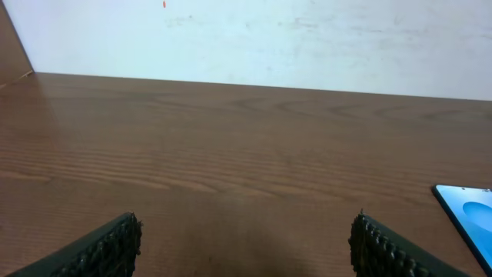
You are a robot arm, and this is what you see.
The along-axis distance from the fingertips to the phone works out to 0.172 m.
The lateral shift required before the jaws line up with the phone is 0.271 m right.
